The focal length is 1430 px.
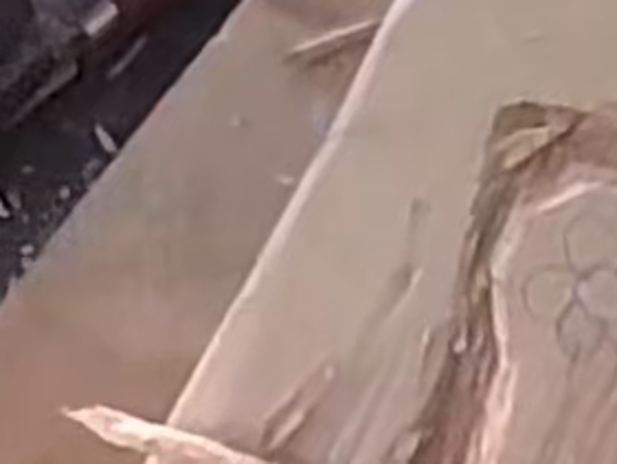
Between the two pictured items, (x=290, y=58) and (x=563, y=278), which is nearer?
(x=563, y=278)

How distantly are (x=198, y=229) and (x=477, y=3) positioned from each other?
0.281 feet

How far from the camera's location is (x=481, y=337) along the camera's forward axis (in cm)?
30.7

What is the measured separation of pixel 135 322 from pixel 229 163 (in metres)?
0.045

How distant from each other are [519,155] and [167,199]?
8.4 cm

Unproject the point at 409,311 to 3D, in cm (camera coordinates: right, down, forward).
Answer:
(2.1, 1.7, 30.7)

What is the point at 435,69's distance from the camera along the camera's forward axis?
1.089ft

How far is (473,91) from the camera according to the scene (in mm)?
330

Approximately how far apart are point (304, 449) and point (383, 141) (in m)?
0.073

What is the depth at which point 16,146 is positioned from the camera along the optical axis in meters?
0.373

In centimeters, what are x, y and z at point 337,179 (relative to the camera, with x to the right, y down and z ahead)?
(0.6, -1.2, 31.9)

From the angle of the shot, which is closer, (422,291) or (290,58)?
(422,291)

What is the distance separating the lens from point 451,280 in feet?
1.020

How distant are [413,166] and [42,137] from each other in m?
0.108

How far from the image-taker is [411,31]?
1.106 ft

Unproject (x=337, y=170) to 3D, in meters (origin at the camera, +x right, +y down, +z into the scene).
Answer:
(0.006, -0.014, 0.320)

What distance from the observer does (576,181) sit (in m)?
0.322

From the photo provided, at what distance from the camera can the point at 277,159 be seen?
349 millimetres

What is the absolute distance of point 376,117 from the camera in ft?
1.069

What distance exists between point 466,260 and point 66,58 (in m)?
0.127
